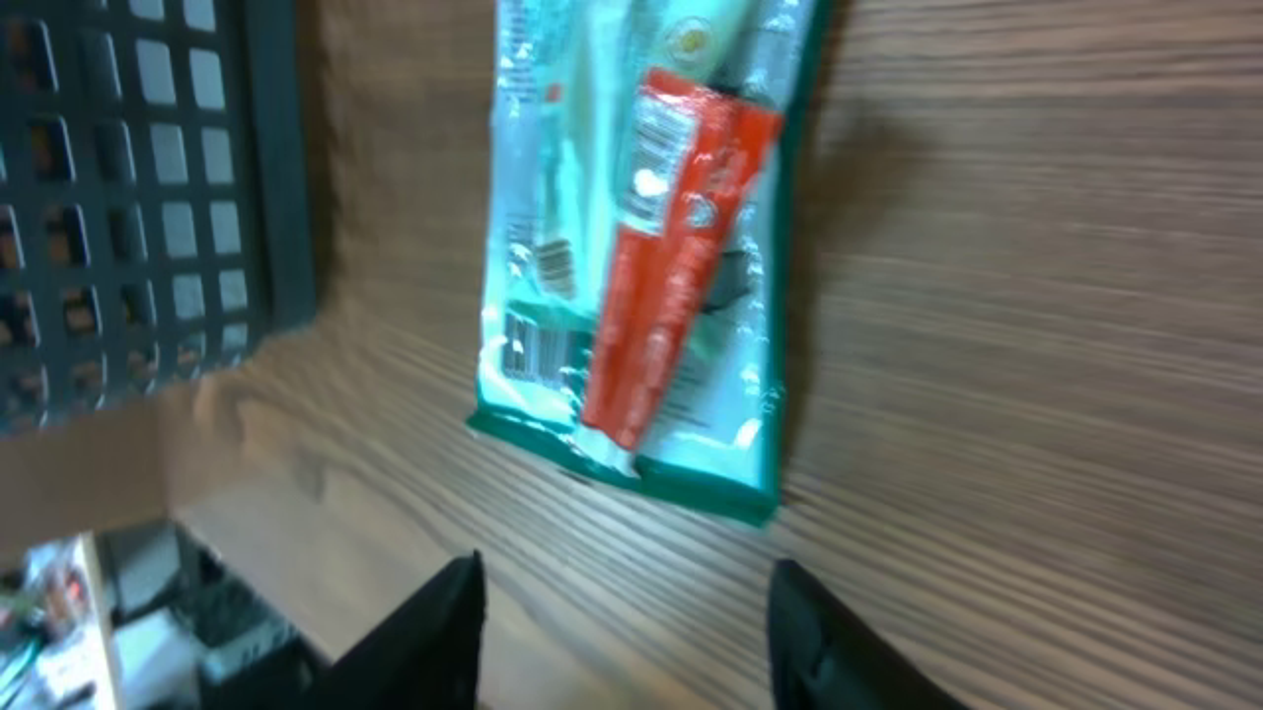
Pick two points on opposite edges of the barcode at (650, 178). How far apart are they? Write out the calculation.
Actual span ≈ 3.3 cm
Edges: (638, 229), (669, 104)
Apparent span = √((669 - 638)² + (229 - 104)²) = 129 px
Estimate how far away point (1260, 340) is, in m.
0.144
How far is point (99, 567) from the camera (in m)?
1.424
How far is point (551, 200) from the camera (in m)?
0.201
